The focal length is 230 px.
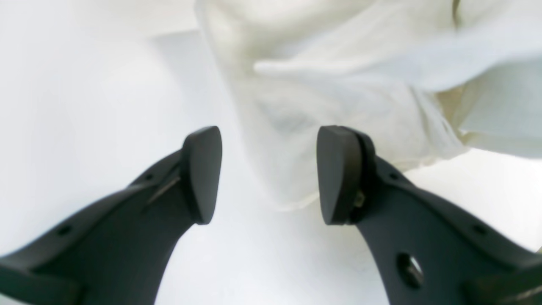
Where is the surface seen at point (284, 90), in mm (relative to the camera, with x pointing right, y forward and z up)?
(7, 183, 51)

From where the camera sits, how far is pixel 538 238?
10.20 inches

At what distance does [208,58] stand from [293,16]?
0.08 meters

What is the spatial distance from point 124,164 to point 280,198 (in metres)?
0.13

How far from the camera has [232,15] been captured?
0.19 m

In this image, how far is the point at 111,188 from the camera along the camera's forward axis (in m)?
0.19

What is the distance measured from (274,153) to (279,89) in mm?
54

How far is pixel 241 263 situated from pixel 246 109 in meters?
0.14

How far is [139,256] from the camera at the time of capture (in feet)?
0.23

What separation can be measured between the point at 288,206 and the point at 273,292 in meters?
0.08

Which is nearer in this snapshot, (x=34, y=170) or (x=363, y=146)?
(x=363, y=146)

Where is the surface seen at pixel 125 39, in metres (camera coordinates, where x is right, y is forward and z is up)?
(-0.125, 0.190, 0.096)

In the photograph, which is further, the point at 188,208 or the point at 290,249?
the point at 290,249

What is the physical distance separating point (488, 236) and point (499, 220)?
0.932 ft

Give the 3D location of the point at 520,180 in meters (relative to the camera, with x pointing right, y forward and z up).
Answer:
(0.277, 0.256, -0.029)

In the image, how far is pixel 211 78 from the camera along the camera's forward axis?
0.657 ft

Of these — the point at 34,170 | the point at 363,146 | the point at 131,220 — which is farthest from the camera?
the point at 34,170

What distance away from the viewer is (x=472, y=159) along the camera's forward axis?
0.24m

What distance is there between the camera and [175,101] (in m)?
0.20

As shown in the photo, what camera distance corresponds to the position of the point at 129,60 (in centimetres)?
19.0

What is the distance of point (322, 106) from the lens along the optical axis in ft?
0.61

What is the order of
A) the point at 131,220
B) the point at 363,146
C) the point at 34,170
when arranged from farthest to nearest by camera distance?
1. the point at 34,170
2. the point at 363,146
3. the point at 131,220

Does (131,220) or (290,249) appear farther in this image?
(290,249)
